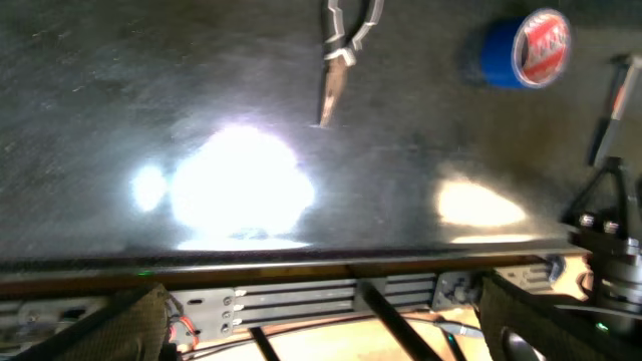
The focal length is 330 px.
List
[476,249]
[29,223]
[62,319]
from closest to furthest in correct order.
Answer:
[29,223]
[62,319]
[476,249]

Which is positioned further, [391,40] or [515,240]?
[515,240]

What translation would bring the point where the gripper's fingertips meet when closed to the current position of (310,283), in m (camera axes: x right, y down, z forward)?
(-0.005, 0.090, 0.306)

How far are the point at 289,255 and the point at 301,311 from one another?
7.6 cm

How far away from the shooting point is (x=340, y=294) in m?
0.42

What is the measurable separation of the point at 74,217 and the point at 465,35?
0.48 metres

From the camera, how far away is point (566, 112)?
505mm

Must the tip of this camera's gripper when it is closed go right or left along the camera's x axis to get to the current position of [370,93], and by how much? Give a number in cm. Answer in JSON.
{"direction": "right", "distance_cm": 6.6}

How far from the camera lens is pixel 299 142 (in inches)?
14.34

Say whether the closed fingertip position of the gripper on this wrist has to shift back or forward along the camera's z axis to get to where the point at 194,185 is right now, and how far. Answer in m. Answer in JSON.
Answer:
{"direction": "forward", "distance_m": 0.238}

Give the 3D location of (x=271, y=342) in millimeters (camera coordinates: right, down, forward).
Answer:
(-54, 204, 411)

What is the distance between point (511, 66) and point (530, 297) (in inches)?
15.40

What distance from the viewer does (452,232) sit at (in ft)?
1.59

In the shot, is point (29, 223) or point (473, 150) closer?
point (29, 223)

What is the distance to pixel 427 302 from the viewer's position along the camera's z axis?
0.48m

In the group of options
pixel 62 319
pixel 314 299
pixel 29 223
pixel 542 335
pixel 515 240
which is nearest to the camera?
pixel 542 335

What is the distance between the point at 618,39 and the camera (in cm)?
50.3

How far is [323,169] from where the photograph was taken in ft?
1.26

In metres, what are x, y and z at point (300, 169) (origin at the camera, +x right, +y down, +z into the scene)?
(-0.016, -0.013, 0.373)

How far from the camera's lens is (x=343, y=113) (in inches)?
14.71

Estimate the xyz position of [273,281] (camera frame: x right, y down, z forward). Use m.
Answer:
(-0.049, 0.120, 0.390)

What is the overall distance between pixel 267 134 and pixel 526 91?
38.2 cm

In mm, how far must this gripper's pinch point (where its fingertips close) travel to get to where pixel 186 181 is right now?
272

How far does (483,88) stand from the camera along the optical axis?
0.43m

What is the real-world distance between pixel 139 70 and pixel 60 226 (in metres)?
0.16

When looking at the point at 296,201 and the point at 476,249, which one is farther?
the point at 476,249

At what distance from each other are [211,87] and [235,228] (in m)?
0.15
